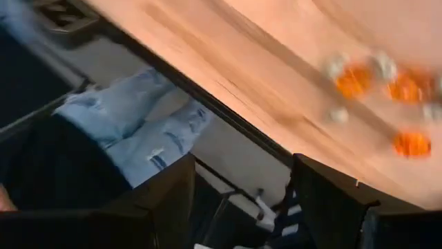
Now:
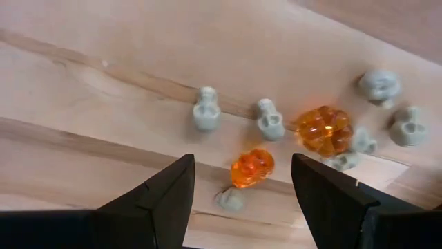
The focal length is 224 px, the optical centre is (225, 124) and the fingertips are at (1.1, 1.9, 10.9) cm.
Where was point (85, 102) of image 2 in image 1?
[287, 13]
